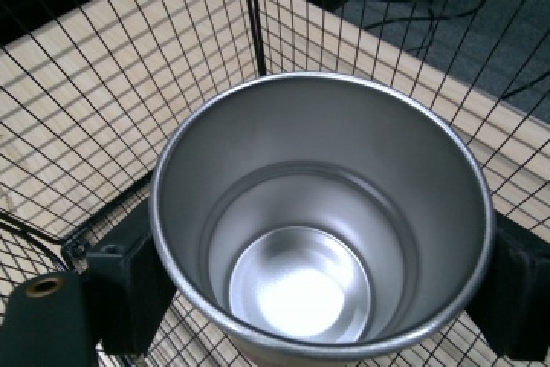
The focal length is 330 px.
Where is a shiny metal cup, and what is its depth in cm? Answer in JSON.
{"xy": [323, 224], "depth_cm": 12.8}
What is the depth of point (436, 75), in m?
0.294
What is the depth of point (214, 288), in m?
0.101
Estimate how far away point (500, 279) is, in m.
0.065
